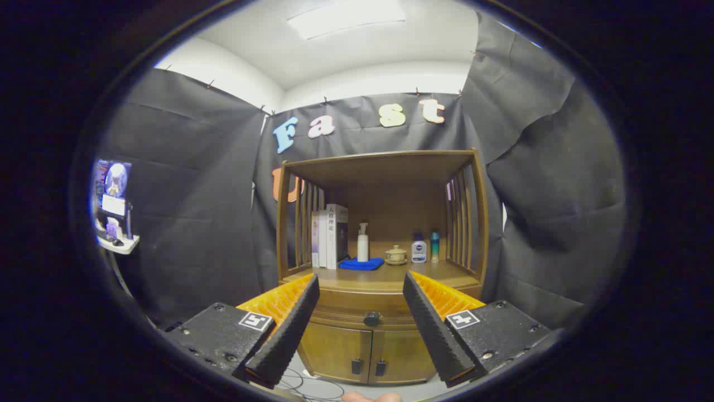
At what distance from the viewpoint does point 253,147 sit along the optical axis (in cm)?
115.2

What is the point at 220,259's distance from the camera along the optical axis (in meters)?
0.77

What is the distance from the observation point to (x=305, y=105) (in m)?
1.40

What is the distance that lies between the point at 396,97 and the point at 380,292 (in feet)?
5.38

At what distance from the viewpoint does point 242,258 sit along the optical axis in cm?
93.1

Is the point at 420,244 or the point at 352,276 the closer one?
the point at 352,276

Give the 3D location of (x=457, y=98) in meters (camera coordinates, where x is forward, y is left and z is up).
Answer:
(1.180, -0.876, 1.105)

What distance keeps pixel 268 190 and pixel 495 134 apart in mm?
1585

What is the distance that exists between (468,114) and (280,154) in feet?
5.16

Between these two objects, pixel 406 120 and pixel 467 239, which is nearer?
pixel 467 239

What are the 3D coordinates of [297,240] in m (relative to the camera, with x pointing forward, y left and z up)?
(0.533, 0.206, -0.135)

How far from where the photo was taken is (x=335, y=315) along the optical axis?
36.9 cm

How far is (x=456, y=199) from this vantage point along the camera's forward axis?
0.56m

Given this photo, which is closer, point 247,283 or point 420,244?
point 420,244

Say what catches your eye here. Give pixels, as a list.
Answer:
- shut drawer [371,313]

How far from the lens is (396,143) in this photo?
1.19 m

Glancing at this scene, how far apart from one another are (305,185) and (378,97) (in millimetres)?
1280

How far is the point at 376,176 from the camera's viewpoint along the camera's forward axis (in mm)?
618
